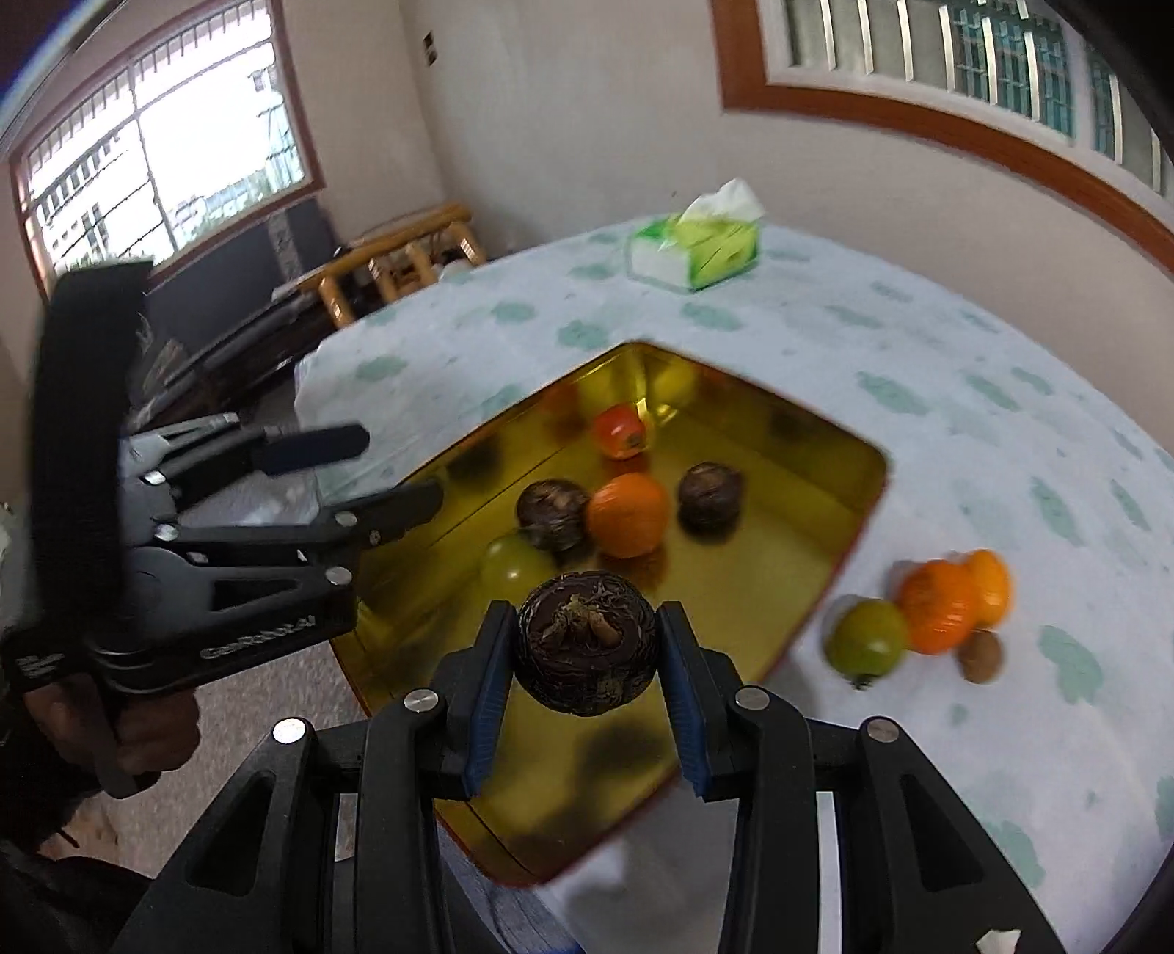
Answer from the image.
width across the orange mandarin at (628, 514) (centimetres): 4
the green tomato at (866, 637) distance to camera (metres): 0.15
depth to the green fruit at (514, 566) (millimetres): 191
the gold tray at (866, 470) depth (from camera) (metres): 0.19
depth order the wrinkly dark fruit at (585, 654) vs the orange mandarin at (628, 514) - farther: orange mandarin
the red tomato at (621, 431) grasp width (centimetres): 3
